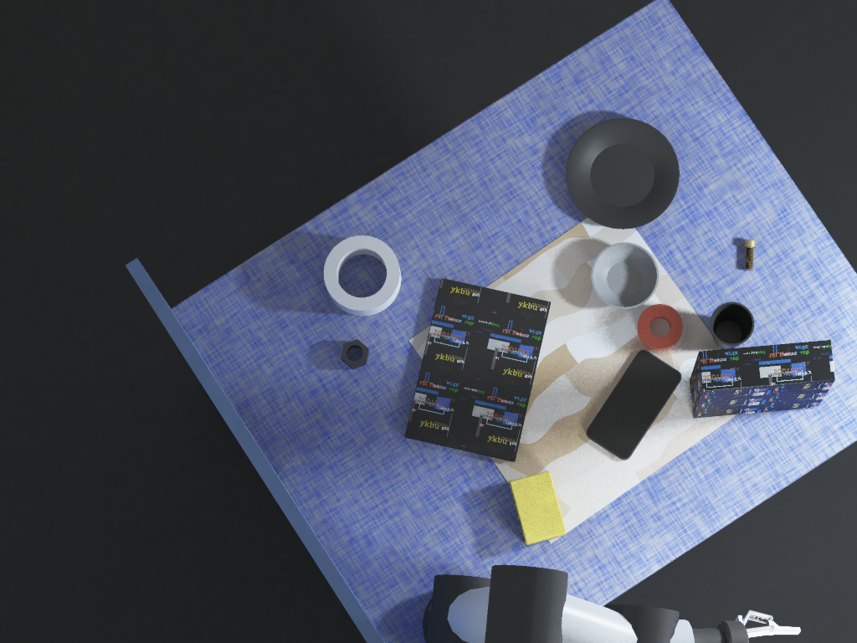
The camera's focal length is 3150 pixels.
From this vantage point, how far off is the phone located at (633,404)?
4.76 m
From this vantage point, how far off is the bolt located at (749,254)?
4.78 m
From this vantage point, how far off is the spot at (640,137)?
4.82 m
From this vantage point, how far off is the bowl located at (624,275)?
4.79 m
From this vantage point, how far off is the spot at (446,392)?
4.77 m
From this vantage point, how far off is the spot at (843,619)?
5.41 m
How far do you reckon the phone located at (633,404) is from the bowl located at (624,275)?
0.20 m
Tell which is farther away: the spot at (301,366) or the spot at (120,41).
the spot at (120,41)
